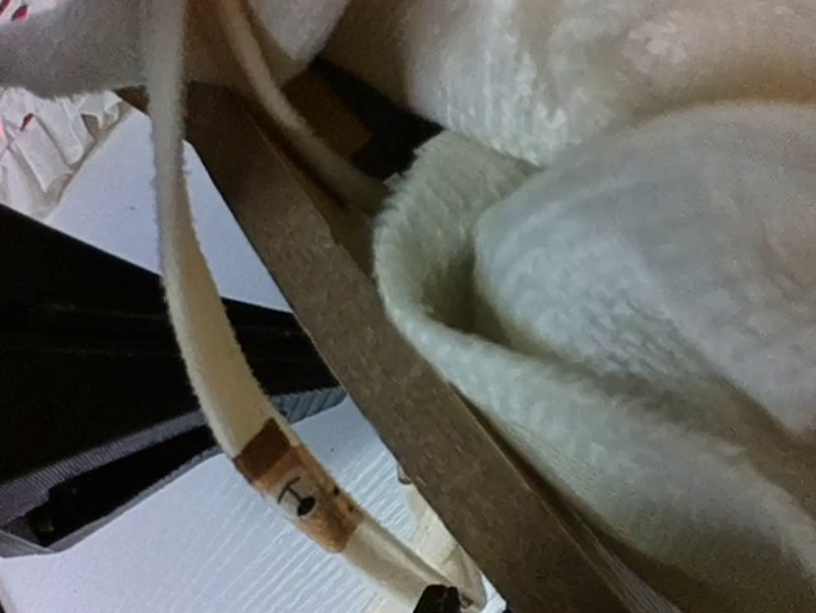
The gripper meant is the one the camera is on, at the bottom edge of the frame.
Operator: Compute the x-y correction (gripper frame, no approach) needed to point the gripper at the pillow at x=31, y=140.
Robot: 221mm to the left; 76mm up
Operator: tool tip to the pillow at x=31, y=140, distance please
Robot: approximately 285mm
